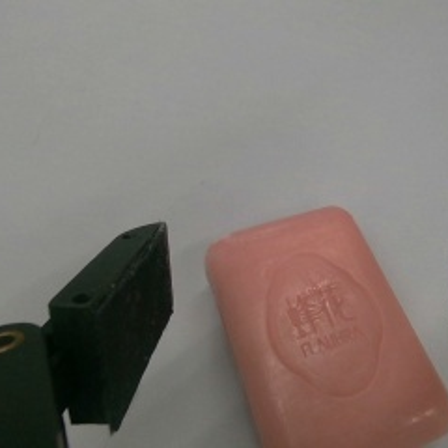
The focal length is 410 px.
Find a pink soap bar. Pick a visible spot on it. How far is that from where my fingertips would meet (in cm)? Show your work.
Where the fingertips would meet: at (305, 251), depth ≈ 11.4 cm
Pink soap bar: at (344, 387), depth ≈ 10.7 cm
Forward = object depth - fingertip depth = 10.7 - 11.4 = -0.7 cm
Right of the fingertips ≈ 1.0 cm
Down from the fingertips ≈ 3.6 cm
Straight-line distance = sqrt(forward^2 + right^2 + down^2) = sqrt((-0.7)^2 + 1.0^2 + 3.6^2) = 3.8 cm
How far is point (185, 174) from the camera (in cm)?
17.8
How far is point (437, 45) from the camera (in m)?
0.235
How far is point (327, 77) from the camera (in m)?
0.215
